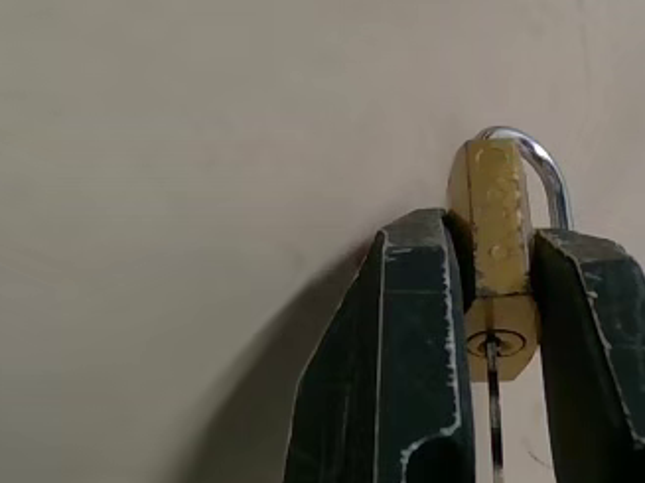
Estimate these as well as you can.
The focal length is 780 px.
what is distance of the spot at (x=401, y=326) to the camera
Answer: 2.9 inches
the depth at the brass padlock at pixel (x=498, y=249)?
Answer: 3.8 inches
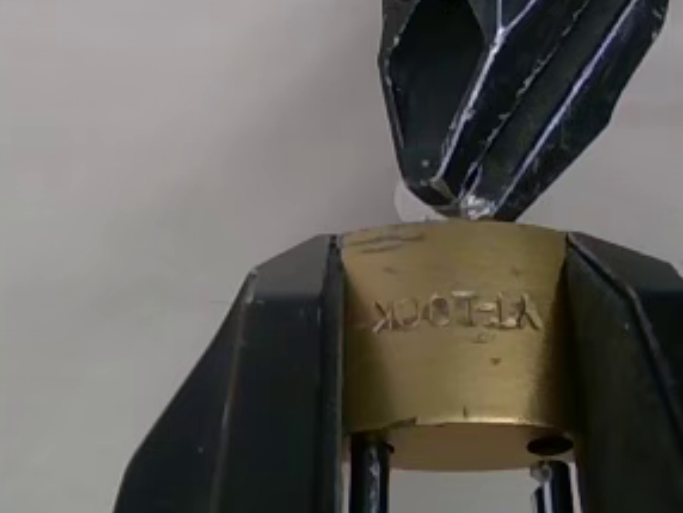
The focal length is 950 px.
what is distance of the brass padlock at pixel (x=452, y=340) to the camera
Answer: 3.4 inches
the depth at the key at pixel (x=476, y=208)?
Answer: 3.9 inches
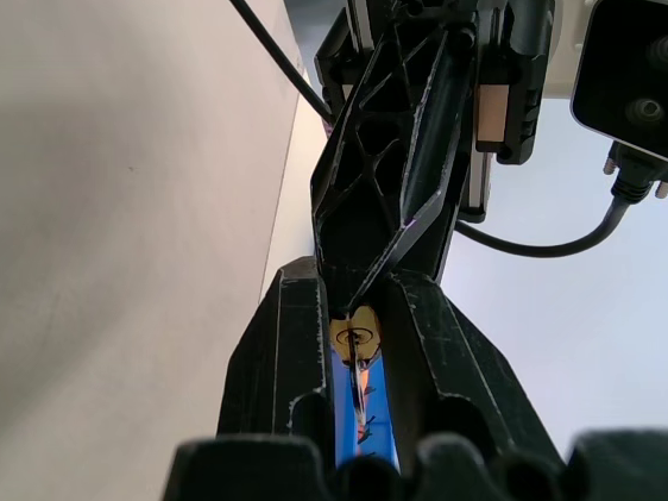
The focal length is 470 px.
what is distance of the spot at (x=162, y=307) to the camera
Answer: 9.2 inches
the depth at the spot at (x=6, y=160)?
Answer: 6.0 inches
